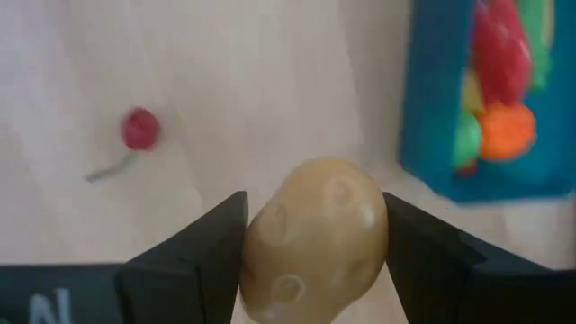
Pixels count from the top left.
Question: Would sliding the tan potato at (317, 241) a little rightward in the image bring it nearer to the red pepper at (500, 49)?
Answer: yes

Question: Which wording, farther from or closer to, turns 'the tan potato is ___ the lens than the red pepper at (500, 49)' into a correct statement?
Answer: closer to

Question: If the two objects switched spots, which would shift right in the camera's view, the red pepper at (500, 49) or the tan potato?
Answer: the tan potato

Question: Pulling a blind down over this picture from the top, which disappears first: the tan potato or the red pepper at (500, 49)?
Answer: the red pepper

Question: Of the red pepper at (500, 49) and the tan potato, is the tan potato the one that isn't nearer the camera?
Answer: no

